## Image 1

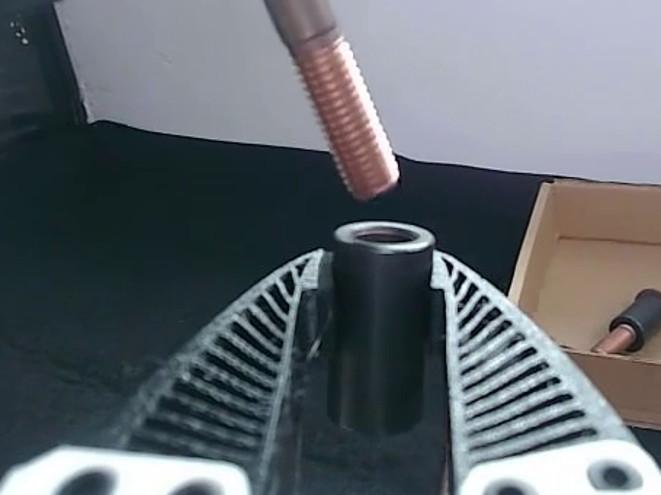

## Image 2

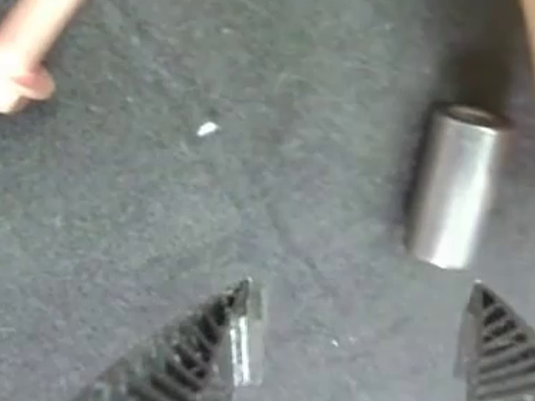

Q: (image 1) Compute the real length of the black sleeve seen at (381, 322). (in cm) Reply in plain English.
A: It comes to about 4.1cm.
